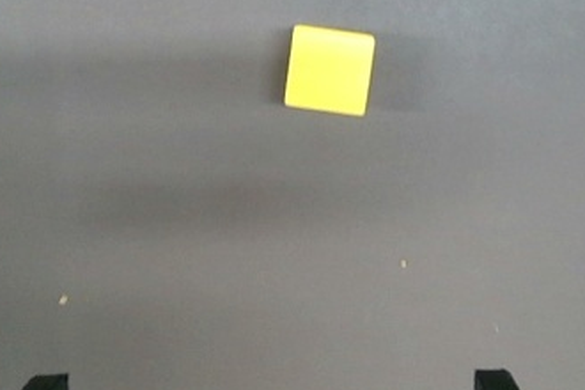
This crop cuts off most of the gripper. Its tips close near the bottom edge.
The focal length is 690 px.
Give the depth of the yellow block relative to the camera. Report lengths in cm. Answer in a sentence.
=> The camera sees the yellow block at a depth of 42.1 cm.
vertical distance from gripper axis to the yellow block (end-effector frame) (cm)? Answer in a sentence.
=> In the gripper's frame, the yellow block sits relative to its pointing line, up or down, at 7.4 cm up.
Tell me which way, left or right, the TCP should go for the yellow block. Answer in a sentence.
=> To reach the yellow block, the hand has to go right.
